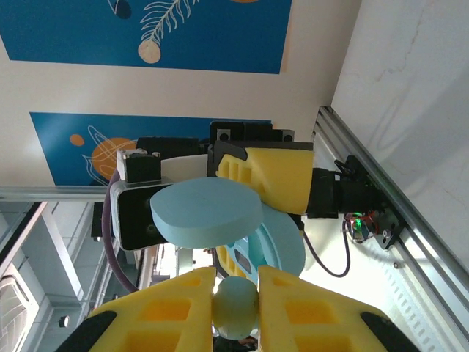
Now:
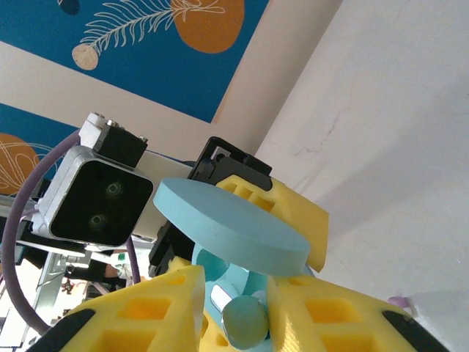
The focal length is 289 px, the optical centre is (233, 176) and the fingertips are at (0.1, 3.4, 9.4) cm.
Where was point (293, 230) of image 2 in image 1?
[256, 195]
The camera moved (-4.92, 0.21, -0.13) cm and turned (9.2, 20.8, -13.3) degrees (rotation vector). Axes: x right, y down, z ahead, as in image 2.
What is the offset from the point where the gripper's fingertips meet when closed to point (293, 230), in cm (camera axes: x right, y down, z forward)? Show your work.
Match in image 1: (256, 195)
Lens distortion: small
Without the rotation = (256, 195) rotated by (-9.2, -20.8, 13.3) degrees = (138, 237)
Parallax in x = 138 - 293 = -155 px
Pixels from centre = 138 - 233 = -95 px
Depth = (focal length * move right - pixels from centre * move ahead) / parallax = (289 * (-4.92) - (-95) * (-0.13)) / (-155) = (-1421.88 - 12.35) / (-155) = -1434.23 / (-155) = 9.3 cm
Right of the camera = (x - centre x) * depth / focal length = (293 - 233) * 9.3 / 289 = 1.9 cm
Down from the camera = (y - centre y) * depth / focal length = (230 - 176) * 9.3 / 289 = 1.7 cm
From the fingertips = (right, down, depth) - fingertips = (1.9, 1.7, 9.3) - (0.1, 3.4, 9.4) = (1.8, -1.7, -0.1) cm
If I closed now, would that point be between the fingertips? maybe
